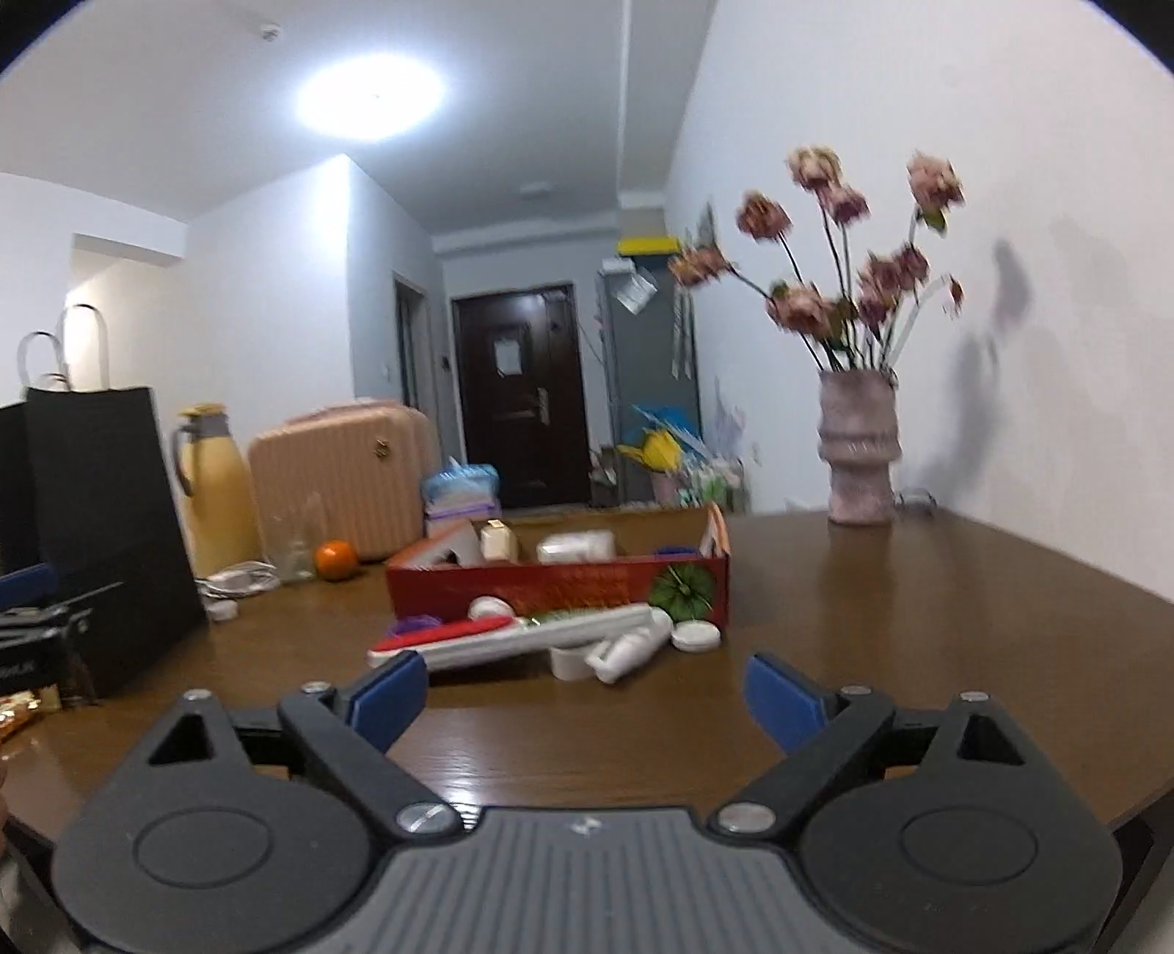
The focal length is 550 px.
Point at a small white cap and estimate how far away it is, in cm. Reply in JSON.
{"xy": [690, 637], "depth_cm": 44.2}
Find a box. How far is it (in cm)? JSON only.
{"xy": [682, 584], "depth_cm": 46.5}
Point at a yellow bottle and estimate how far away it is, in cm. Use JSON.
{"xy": [210, 465], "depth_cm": 77.6}
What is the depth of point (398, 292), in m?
3.71
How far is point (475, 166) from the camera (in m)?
3.07
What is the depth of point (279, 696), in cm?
40.2
